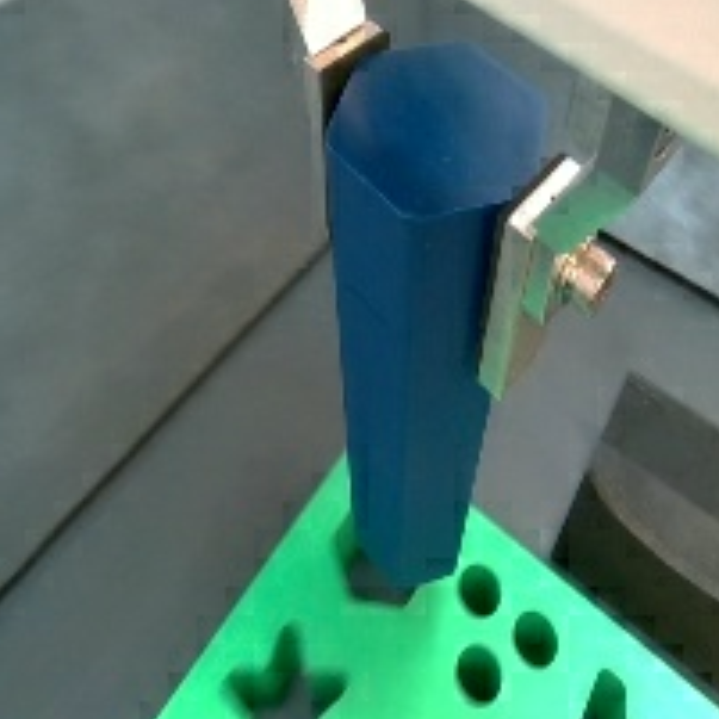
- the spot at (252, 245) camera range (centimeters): 43.4
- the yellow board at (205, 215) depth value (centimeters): Yellow board not visible.
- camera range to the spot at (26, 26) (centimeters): 34.8
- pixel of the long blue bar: (413, 327)
